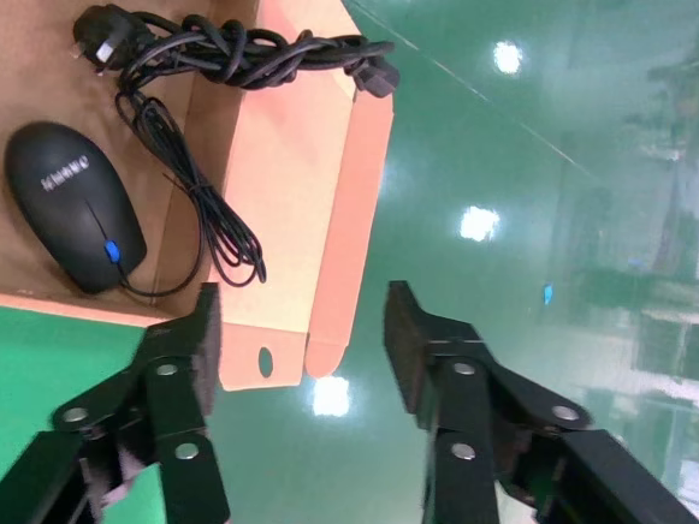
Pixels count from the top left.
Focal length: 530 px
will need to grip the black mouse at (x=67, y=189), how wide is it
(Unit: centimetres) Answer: My estimate is 6 centimetres.
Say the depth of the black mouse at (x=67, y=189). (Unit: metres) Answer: Estimated at 0.30 metres.
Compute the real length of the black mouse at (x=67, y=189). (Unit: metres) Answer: Somewhere around 0.10 metres.
